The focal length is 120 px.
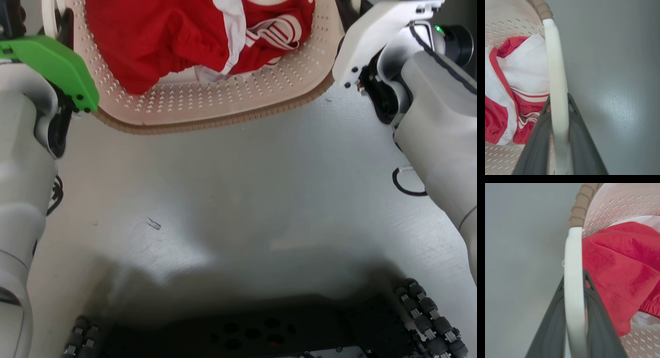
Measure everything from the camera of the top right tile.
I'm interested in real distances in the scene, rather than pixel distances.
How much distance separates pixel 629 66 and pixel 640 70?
21 mm

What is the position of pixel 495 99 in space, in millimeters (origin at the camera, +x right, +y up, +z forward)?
(-119, -18, 168)

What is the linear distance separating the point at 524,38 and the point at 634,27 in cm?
19.1

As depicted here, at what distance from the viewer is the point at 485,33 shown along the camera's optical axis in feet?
0.568

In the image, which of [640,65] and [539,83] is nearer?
[539,83]

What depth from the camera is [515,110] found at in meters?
0.175

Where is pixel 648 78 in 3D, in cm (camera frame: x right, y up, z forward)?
(13.3, 1.6, 22.6)

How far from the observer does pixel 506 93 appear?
0.169 m

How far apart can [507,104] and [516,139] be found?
0.063 m

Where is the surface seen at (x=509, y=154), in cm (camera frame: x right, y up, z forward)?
(-11.6, -12.6, 20.5)

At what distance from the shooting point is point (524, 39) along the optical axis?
7.17 inches

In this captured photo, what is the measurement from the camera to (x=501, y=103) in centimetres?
17.0

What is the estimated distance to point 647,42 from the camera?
22.3 centimetres

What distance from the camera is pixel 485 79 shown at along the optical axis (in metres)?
0.163

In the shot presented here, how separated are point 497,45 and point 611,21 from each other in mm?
210

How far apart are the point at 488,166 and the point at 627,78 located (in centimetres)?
29.6

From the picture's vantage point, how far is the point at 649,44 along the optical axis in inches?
8.77

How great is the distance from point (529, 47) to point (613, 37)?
5.92 inches

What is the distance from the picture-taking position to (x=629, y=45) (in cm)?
22.5
